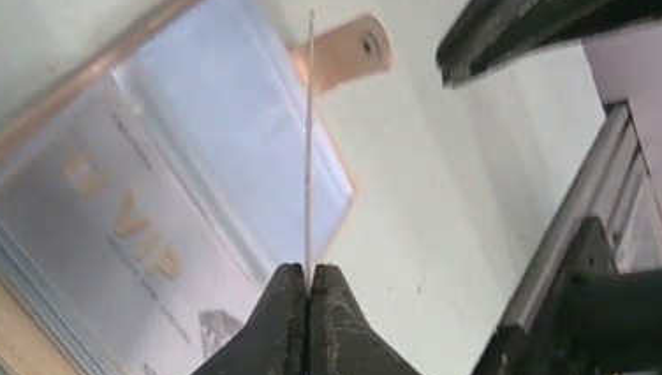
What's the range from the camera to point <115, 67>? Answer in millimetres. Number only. 214
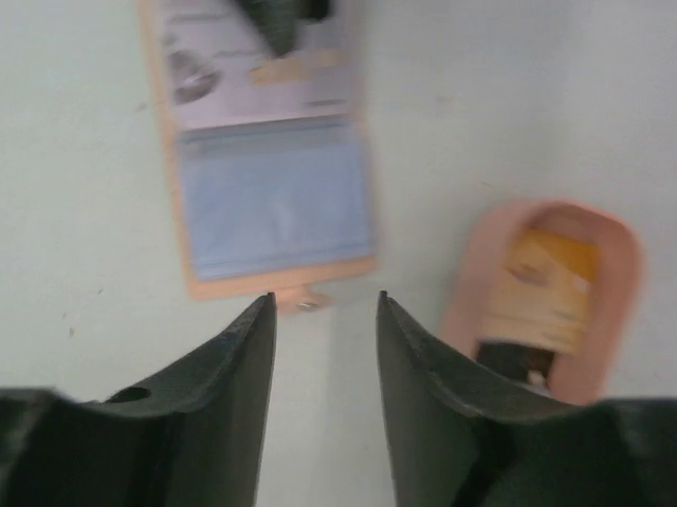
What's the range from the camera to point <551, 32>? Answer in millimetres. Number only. 272
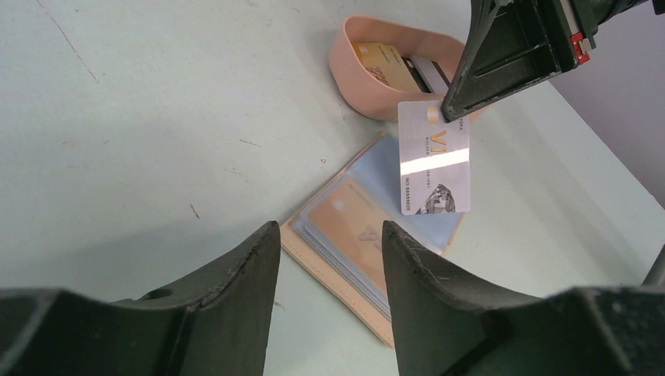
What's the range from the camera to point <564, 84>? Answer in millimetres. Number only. 623
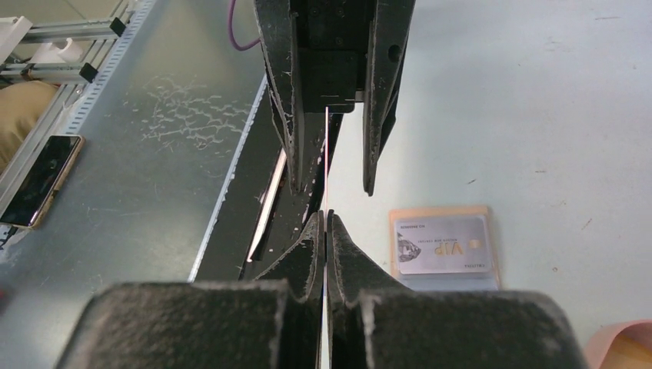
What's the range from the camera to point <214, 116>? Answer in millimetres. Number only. 509
